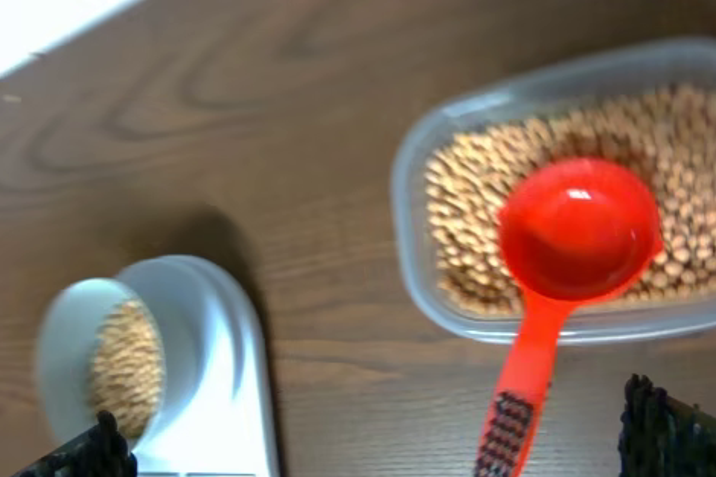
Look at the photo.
Input: Check whether the bowl near (706,63) sits less than 0.3 metres away from the jaw tips.
[1] No
[2] Yes
Output: [2] Yes
Input: Is the orange scoop near (581,243) less than 0.41 metres from the gripper's fingertips?
[1] No
[2] Yes
Output: [2] Yes
